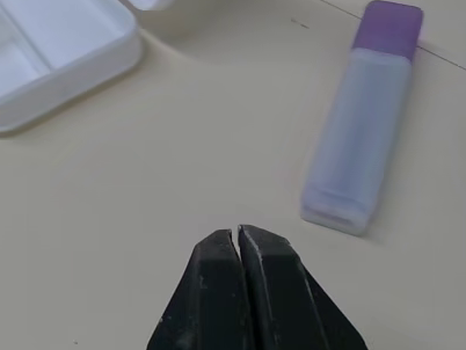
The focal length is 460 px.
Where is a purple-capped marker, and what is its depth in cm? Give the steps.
Pixel: (364, 112)
Endpoints: (331, 106), (398, 124)
Size in pixels = √((398 − 331)² + (124 − 106)²) = 69 px
Actual size ≈ 3.2 cm
Depth = focal length × actual size / size in pixels = 460 × 3.2 / 69 = 21.3 cm
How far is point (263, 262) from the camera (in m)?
0.07
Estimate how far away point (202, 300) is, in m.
0.07
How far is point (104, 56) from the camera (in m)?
0.23
